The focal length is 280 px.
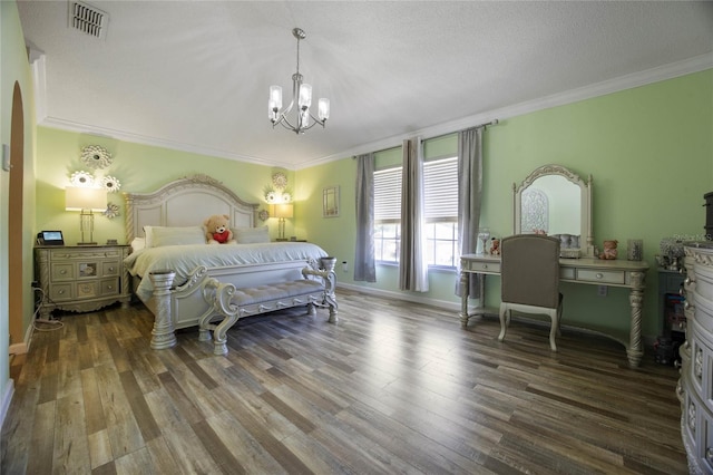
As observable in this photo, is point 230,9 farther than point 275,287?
No

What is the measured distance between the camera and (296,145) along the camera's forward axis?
488cm

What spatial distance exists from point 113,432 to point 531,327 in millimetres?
3573

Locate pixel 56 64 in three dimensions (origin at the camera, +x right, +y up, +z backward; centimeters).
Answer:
(-271, 156, -254)

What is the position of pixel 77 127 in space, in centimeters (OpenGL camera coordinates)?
(-372, 146, -376)

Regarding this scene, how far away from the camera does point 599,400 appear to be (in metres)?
1.74

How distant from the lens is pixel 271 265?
132 inches

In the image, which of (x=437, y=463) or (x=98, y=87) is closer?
(x=437, y=463)

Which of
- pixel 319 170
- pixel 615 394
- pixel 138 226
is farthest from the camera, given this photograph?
pixel 319 170

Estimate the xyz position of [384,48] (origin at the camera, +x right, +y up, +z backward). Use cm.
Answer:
(24, 157, -235)

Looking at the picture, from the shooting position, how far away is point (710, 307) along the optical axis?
1030 millimetres

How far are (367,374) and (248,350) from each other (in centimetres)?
110

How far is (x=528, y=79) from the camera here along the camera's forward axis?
9.04 feet

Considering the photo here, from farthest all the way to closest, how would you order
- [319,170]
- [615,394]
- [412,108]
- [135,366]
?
[319,170]
[412,108]
[135,366]
[615,394]

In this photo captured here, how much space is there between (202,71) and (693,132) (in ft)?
14.7

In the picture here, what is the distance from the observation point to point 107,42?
90.5 inches

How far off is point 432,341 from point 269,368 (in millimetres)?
1500

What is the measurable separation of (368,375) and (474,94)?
2993 millimetres

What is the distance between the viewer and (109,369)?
2.10 meters

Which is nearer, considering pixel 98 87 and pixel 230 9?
pixel 230 9

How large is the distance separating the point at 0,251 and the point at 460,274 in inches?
144

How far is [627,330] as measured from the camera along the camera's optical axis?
105 inches

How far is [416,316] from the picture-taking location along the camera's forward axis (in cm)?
352
